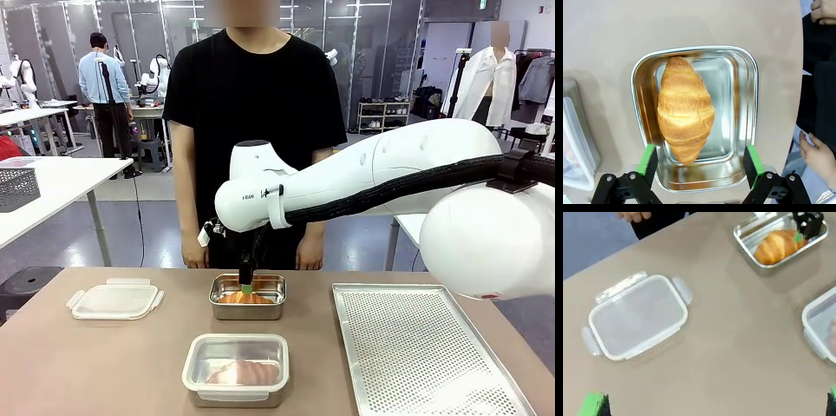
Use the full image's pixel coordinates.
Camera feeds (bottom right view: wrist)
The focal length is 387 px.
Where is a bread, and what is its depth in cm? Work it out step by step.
Location: (775, 245)
Endpoints: (770, 233), (786, 257)
Apparent span = sqrt((786 - 770)^2 + (257 - 233)^2) = 29 px
True span ≈ 6.0 cm
Distance = focal length * true span / apparent span = 387 * 6.0 / 29 = 80.1 cm
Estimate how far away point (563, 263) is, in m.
1.868
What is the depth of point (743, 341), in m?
0.747
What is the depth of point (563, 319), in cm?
77.0
